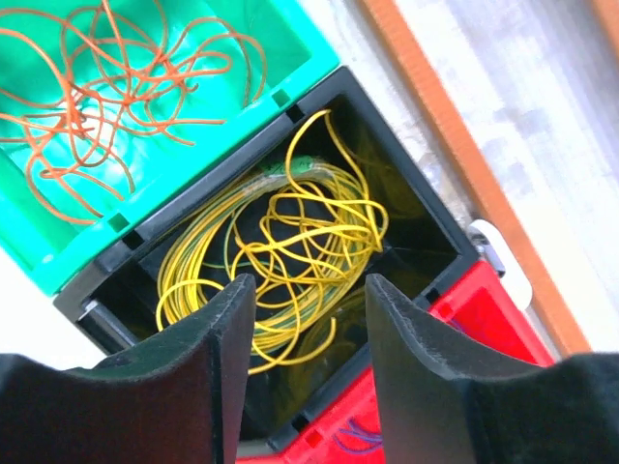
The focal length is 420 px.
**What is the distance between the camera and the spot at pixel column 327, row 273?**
about 27.0cm

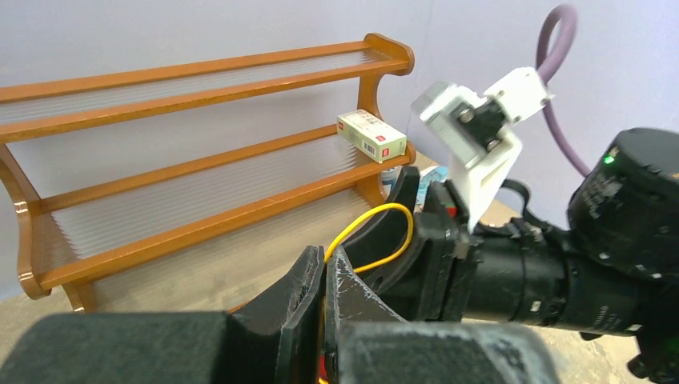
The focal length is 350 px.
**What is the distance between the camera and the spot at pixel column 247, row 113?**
about 55.7cm

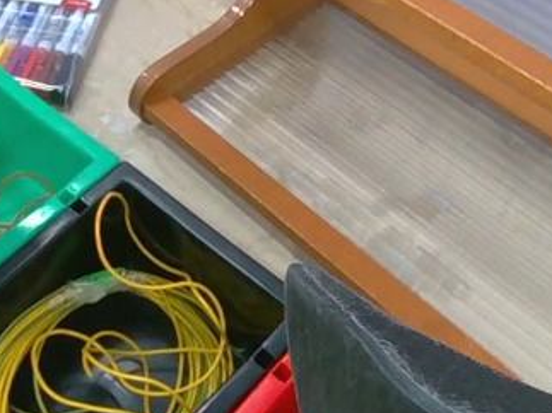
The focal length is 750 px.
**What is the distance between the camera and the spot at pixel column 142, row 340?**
about 38.0cm

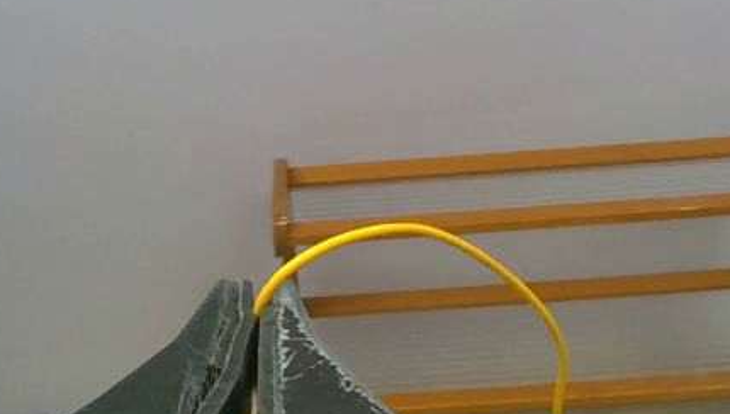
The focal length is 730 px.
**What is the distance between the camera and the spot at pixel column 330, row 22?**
about 59.3cm

